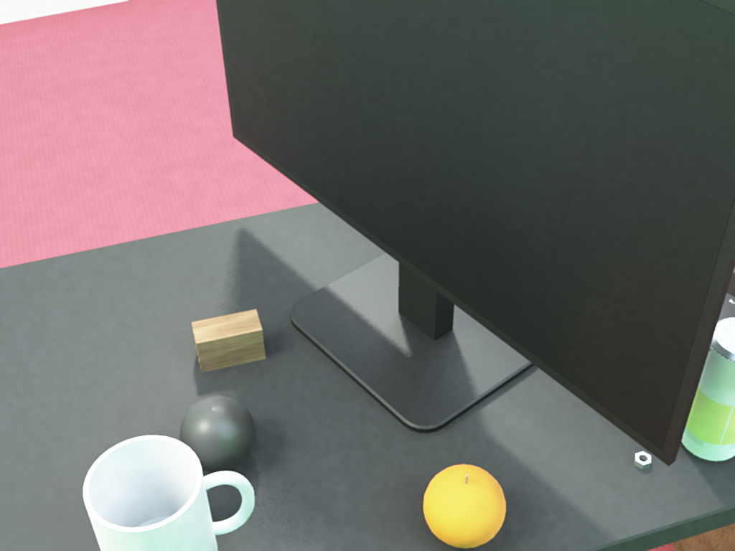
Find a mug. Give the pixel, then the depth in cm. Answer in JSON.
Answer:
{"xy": [154, 495], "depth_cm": 82.5}

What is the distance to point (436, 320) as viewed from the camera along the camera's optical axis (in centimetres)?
97.2

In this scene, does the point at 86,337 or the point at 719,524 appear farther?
the point at 86,337

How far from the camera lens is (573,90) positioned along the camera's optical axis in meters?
0.67

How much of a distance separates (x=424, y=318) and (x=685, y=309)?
1.132 ft

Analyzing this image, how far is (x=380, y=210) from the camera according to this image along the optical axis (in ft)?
3.09

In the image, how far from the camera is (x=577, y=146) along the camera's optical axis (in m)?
0.69

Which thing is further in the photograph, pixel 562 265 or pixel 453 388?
pixel 453 388

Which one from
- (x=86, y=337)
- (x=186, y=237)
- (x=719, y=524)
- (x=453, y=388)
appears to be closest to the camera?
(x=719, y=524)

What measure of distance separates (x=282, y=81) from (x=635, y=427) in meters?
0.47

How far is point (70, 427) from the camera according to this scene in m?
0.93

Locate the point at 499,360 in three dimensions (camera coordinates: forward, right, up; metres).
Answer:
(0.968, 0.129, -0.083)

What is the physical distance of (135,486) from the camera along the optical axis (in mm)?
809

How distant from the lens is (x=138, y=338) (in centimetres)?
101.3

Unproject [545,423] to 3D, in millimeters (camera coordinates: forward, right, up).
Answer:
(921, 165, -138)

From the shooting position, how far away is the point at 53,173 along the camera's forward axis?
273.6cm

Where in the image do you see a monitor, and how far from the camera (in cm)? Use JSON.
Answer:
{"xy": [506, 191], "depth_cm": 77.8}

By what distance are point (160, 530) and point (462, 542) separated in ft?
0.79

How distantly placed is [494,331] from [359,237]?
293 millimetres
